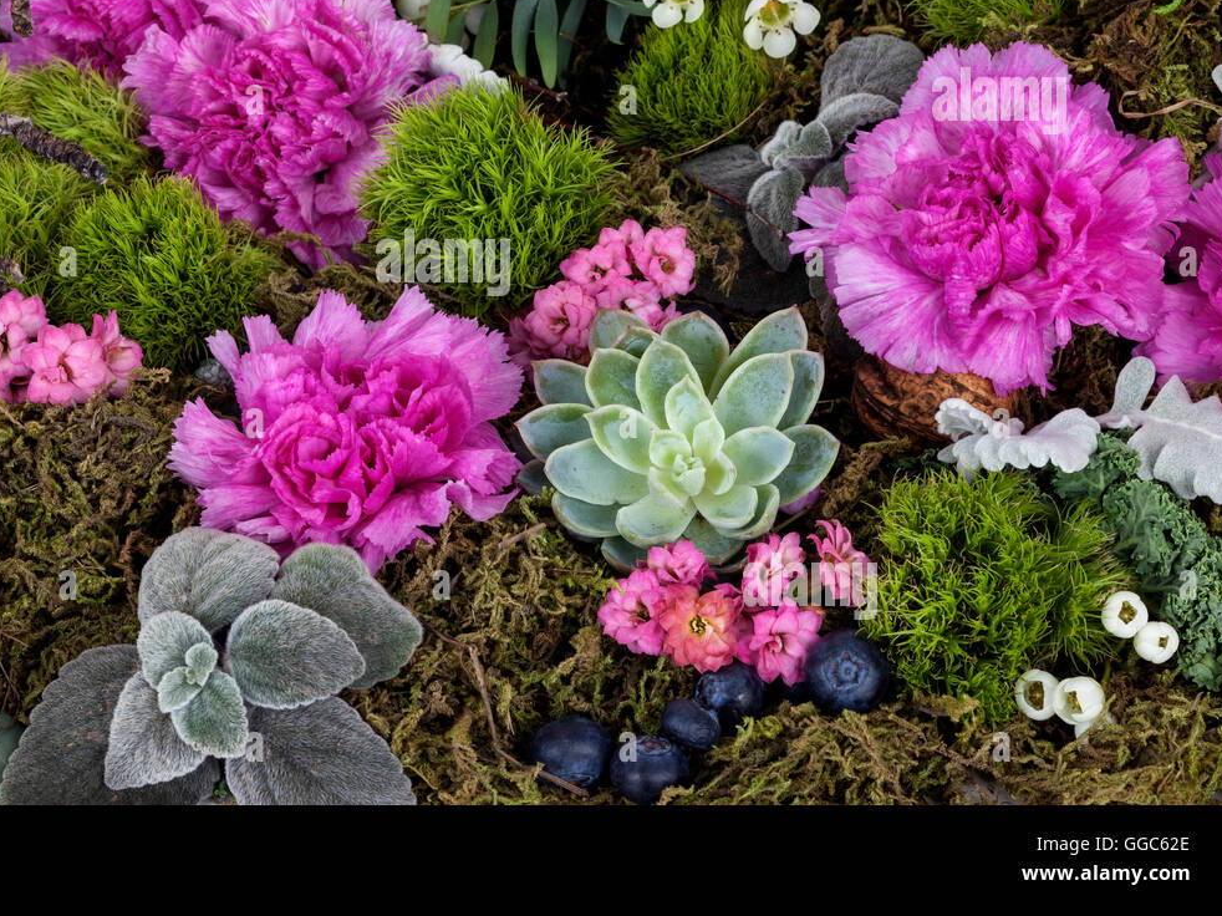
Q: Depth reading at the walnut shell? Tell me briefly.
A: I'd say 40.7 centimetres.
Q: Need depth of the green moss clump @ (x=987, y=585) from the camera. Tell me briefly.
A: 37.8 centimetres from the camera.
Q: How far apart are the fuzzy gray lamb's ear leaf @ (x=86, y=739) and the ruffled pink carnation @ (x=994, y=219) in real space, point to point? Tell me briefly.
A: Just about 18.4 centimetres.
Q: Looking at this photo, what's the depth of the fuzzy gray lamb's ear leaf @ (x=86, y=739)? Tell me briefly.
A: That's 38.2 centimetres.
